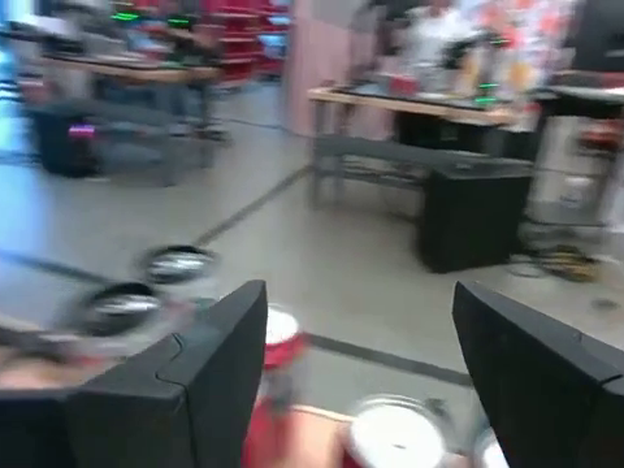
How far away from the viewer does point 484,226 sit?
2305mm

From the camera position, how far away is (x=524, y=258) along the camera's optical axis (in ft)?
8.555

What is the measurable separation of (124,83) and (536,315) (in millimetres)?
3630

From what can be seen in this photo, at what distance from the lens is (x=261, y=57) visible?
18.031 ft

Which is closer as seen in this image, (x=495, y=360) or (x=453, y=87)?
(x=495, y=360)

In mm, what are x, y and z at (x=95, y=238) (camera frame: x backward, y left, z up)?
(-2356, 1184, -25)

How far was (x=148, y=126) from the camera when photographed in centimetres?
309.9

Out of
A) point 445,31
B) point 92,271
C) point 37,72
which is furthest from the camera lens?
point 37,72

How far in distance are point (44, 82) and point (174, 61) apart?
1063 mm

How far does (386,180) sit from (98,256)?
71.18 inches

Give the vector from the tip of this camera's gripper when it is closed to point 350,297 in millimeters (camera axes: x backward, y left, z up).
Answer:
(-1916, -171, -285)

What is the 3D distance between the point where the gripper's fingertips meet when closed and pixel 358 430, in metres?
0.144

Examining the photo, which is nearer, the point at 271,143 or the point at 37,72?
the point at 37,72

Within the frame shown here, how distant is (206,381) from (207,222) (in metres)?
2.631

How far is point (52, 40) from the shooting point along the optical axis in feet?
10.332

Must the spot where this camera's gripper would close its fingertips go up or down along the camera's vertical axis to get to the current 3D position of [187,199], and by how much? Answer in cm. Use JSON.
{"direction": "up", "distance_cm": 25.5}

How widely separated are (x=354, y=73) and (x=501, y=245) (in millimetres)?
1511

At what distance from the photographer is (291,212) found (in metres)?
2.868

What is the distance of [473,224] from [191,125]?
231.4 centimetres

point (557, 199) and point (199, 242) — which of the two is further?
point (557, 199)

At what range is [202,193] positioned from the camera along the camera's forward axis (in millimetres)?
3048

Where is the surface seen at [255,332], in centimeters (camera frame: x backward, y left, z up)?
(-9.1, 1.2, -2.1)

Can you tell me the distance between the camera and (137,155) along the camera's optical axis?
3631 millimetres

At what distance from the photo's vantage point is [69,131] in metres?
3.003

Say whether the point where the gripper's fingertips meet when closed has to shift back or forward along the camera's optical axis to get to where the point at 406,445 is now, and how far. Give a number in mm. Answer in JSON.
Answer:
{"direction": "forward", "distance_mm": 107}

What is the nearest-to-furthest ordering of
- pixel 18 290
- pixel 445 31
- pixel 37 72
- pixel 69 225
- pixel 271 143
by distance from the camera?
1. pixel 18 290
2. pixel 69 225
3. pixel 445 31
4. pixel 37 72
5. pixel 271 143

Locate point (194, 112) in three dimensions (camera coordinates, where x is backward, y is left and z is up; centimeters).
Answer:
(-342.1, 94.2, 97.8)
